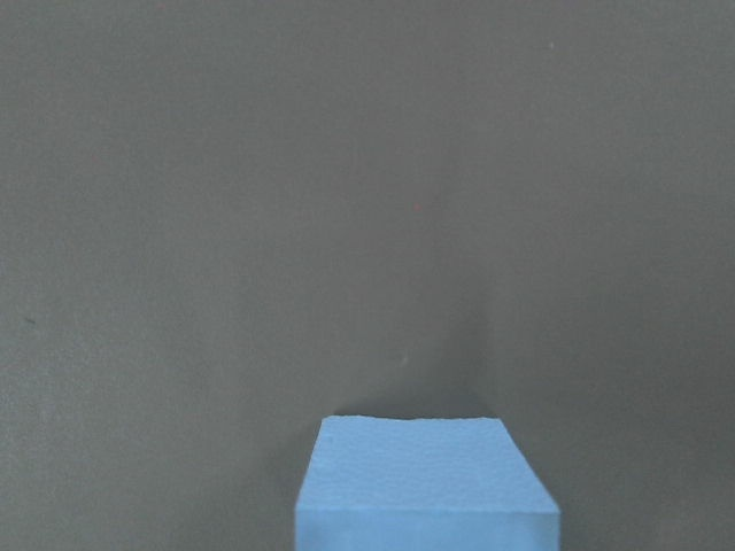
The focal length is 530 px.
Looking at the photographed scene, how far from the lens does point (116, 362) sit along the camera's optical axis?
0.18 m

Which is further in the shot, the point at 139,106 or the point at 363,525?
the point at 139,106

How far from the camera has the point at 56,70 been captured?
176 mm

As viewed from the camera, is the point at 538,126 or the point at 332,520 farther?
the point at 538,126

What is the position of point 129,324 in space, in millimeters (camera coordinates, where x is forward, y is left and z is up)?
(183, 82, -16)

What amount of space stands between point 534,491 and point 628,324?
0.08m

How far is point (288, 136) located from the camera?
17.5 centimetres

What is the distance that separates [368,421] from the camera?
178mm

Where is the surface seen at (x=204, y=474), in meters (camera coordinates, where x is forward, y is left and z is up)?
(0.186, 0.057, -0.069)

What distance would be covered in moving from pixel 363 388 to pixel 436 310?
0.120ft

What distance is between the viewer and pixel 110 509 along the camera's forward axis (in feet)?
0.62

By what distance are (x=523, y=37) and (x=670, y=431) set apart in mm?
138

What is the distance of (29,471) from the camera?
18.9 centimetres

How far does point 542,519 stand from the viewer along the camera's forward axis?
11.7cm

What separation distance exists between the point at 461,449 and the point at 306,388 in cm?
5.7

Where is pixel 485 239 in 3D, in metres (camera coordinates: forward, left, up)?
(0.175, -0.039, 0.013)

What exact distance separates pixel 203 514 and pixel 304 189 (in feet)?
0.39

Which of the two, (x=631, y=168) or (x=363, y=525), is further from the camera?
(x=631, y=168)

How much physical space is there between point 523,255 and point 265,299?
0.09m

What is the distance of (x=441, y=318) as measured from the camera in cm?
17.8

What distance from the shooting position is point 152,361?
184mm
